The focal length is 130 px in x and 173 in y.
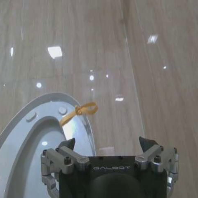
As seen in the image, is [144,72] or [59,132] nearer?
[59,132]

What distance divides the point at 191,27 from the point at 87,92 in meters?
0.618

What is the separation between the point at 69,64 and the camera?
928 millimetres

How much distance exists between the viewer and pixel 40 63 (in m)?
0.929

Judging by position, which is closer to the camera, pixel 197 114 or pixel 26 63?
pixel 197 114

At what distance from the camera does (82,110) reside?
521 mm

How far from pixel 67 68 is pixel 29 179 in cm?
58.1

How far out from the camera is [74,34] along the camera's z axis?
1003 mm

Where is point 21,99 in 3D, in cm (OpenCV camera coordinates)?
(-49.0, 0.3, 84.4)

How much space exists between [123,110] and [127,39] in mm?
412

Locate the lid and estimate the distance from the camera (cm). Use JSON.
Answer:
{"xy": [19, 135], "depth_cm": 50.8}

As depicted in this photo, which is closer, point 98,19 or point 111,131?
point 111,131

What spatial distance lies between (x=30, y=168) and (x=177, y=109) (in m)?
0.544

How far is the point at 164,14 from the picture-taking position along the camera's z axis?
1.534 ft

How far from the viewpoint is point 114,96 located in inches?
33.44

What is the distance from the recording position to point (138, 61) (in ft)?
2.598

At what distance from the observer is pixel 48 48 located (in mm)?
966

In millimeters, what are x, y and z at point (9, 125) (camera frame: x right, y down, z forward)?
(-359, 81, 538)
